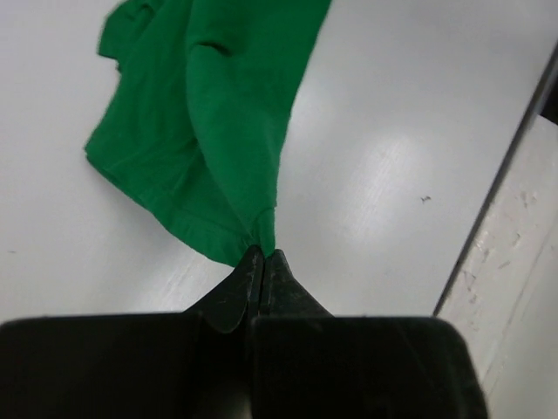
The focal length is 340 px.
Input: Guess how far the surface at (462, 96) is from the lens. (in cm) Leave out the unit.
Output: 45.1
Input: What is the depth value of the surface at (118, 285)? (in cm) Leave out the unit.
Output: 37.0
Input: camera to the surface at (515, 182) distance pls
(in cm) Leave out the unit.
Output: 44.4
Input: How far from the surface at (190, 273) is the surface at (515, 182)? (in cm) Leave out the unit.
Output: 42.9
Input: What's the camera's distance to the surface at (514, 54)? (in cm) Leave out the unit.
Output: 46.9
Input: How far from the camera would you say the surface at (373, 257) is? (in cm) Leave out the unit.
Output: 41.1
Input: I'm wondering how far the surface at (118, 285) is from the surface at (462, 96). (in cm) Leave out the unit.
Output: 48.8
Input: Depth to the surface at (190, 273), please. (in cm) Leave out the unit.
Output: 38.1
